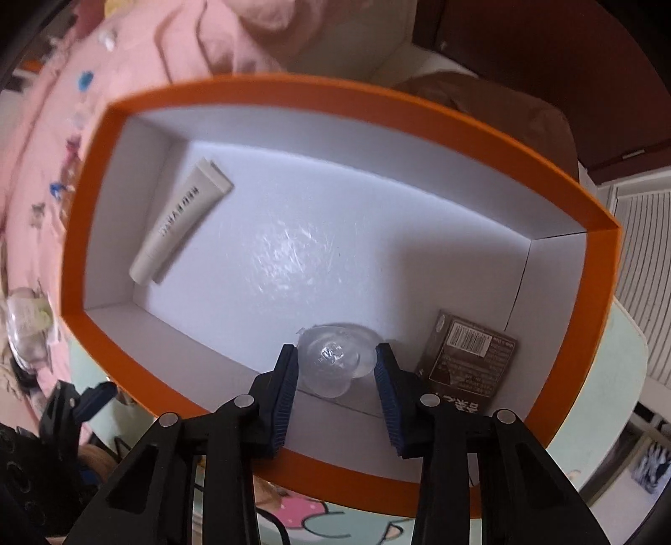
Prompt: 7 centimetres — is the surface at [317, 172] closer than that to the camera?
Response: No

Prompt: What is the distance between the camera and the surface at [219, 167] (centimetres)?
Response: 12.0 centimetres

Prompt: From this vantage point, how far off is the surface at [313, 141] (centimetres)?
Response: 9.2 centimetres

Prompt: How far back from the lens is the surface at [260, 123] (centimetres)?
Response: 8.7 centimetres

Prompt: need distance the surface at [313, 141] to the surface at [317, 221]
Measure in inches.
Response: 1.4 inches

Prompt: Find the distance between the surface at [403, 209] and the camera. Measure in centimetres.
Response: 10.6 centimetres

